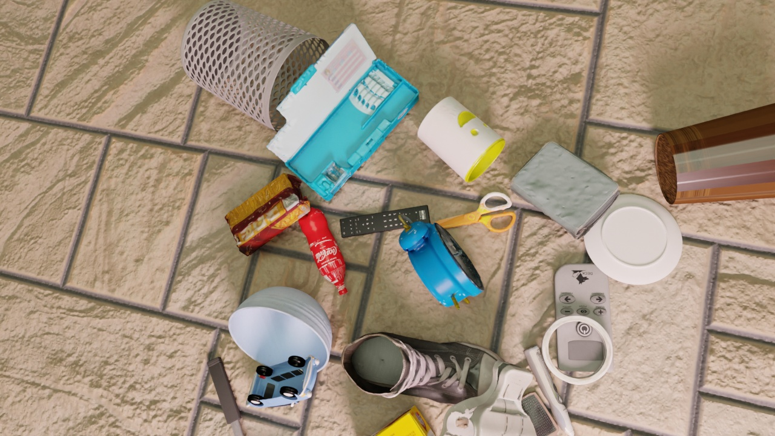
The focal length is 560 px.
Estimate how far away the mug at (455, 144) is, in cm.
83.0
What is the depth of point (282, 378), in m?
0.755
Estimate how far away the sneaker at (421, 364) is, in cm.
75.7
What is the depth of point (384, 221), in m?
0.857
